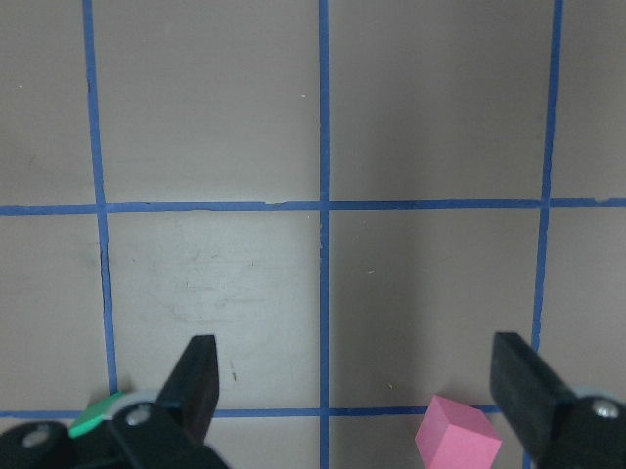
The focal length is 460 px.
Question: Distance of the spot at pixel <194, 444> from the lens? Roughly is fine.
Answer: 8 cm

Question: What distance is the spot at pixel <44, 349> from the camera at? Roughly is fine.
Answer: 51 cm

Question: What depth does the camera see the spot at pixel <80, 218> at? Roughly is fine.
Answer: 49 cm

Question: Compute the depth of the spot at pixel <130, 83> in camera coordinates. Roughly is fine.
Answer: 47 cm

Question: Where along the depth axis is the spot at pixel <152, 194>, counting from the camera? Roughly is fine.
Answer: 49 cm

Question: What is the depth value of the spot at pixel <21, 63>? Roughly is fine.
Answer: 46 cm

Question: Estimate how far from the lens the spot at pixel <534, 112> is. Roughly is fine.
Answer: 48 cm

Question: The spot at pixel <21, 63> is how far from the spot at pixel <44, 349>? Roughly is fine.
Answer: 31 cm

